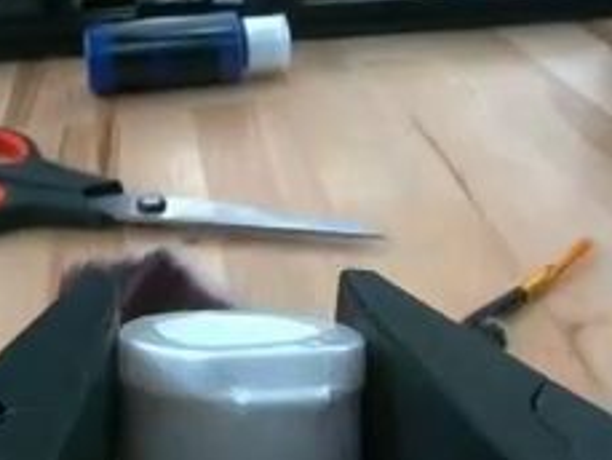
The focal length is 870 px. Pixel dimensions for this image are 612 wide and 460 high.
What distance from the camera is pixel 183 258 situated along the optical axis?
283 millimetres

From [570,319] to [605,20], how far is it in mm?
301

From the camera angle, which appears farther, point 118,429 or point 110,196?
point 110,196

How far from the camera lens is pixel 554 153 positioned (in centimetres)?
35.8

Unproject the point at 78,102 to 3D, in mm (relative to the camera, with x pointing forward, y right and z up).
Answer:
(398, -108, 60)

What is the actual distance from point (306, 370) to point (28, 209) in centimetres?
23.2

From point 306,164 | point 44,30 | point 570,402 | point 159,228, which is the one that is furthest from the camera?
point 44,30

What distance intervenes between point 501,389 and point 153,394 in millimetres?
31

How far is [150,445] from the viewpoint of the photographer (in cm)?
8.4

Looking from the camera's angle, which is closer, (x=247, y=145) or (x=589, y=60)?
(x=247, y=145)

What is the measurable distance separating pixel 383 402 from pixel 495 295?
7.33 inches

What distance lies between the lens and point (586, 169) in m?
0.347

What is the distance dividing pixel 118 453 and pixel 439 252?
21.2 centimetres

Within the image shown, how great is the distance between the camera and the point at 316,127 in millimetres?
376

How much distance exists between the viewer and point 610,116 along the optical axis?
39.1 centimetres

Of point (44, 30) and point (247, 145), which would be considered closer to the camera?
point (247, 145)

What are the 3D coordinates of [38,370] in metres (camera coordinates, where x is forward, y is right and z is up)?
(0.075, -0.024, -0.013)

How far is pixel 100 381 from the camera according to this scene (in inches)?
3.08

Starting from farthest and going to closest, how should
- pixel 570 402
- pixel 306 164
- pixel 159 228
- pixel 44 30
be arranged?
pixel 44 30, pixel 306 164, pixel 159 228, pixel 570 402

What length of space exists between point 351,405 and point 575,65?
0.390m

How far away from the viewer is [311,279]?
0.900ft

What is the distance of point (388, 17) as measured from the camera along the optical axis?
486mm

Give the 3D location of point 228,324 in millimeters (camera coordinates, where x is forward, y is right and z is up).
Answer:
(95, -9, -10)
